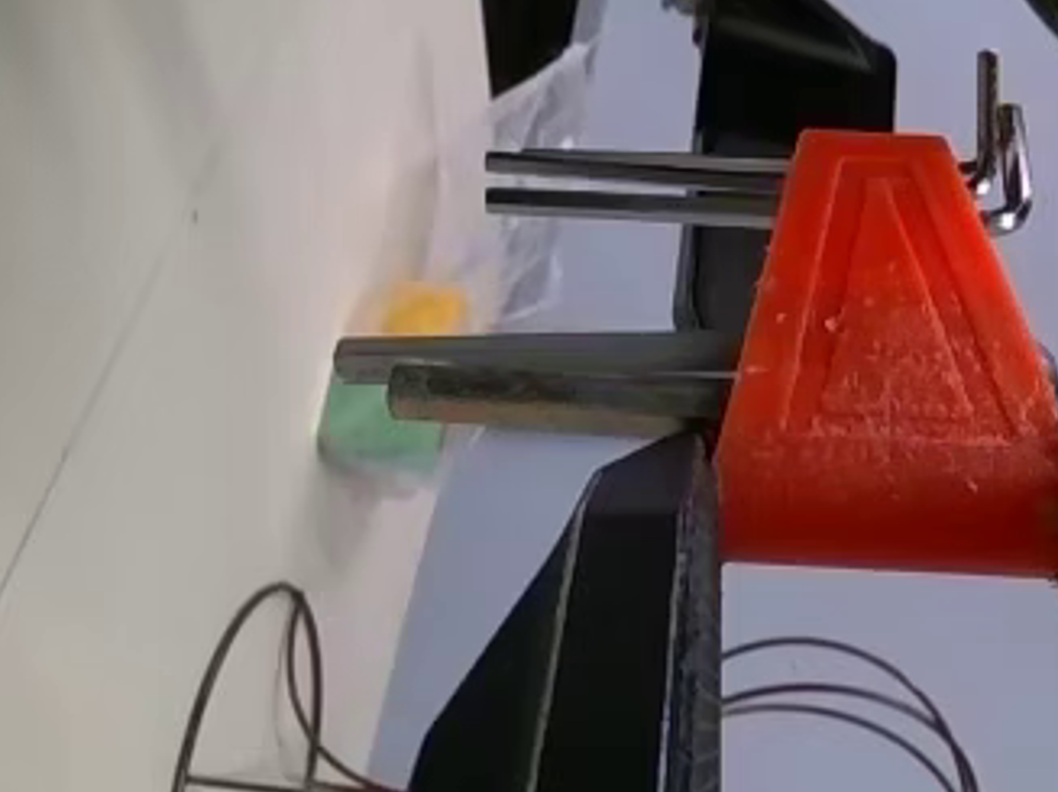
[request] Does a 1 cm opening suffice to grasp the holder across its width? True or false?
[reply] False
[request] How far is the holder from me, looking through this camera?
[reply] Roughly 10.0 cm
